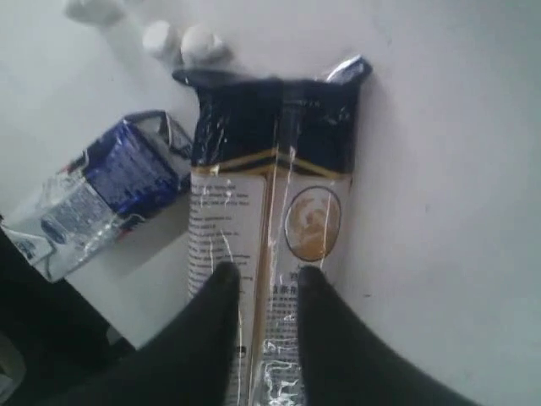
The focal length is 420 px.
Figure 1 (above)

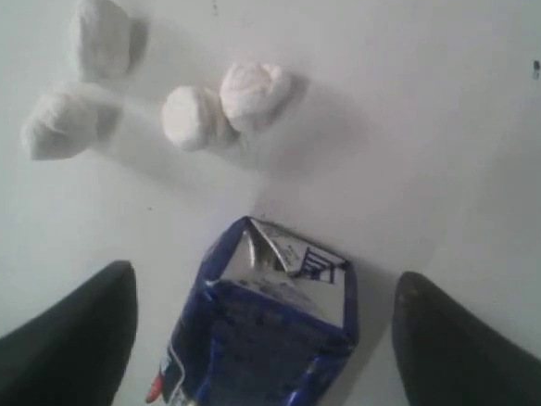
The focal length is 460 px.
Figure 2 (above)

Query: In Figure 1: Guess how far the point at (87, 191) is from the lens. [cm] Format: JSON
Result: {"result_cm": 20.1}
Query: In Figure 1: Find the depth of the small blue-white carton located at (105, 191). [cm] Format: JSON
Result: {"result_cm": 19.9}
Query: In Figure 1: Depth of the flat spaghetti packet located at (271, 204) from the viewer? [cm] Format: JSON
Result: {"result_cm": 20.9}
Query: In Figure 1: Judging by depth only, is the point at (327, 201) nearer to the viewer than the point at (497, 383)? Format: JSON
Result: {"result": true}
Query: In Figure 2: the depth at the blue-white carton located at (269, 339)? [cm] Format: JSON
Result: {"result_cm": 12.0}
